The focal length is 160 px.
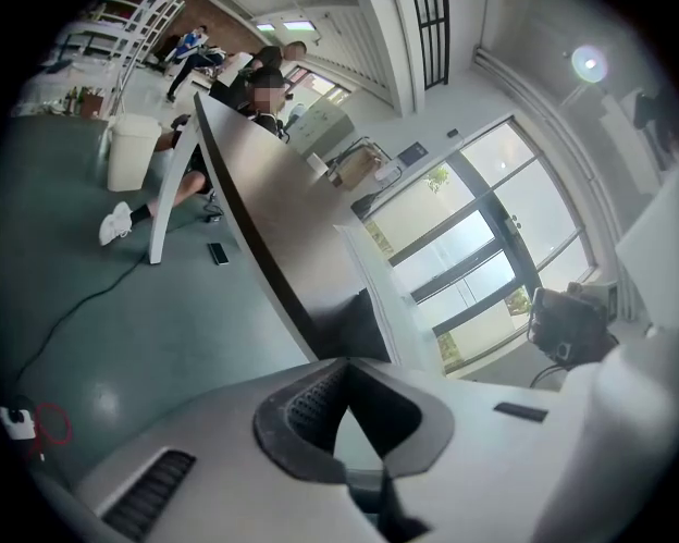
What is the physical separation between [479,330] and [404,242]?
2233mm

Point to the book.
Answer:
(357, 329)

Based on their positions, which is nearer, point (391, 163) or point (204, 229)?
point (204, 229)

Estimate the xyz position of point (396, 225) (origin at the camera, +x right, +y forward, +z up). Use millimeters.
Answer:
(1065, 2929, 864)

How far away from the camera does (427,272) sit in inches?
108.83

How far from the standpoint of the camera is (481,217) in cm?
225.5

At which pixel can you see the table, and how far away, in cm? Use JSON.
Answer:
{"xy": [276, 225], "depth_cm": 20.9}

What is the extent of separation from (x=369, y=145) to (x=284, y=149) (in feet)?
8.279

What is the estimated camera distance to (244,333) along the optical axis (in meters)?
0.807

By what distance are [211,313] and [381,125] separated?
12.351 feet

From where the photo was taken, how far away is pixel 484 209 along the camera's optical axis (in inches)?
86.89

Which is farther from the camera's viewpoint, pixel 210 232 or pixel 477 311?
pixel 477 311

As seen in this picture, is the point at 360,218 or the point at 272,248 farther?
the point at 360,218

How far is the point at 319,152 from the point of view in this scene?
2.887 meters

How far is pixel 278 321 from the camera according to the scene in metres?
1.039

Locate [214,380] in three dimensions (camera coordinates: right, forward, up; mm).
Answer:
(-562, 551, -480)

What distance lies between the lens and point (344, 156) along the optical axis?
2.383 meters

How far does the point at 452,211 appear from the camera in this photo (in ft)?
8.143

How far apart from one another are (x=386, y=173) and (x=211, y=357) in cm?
294.7
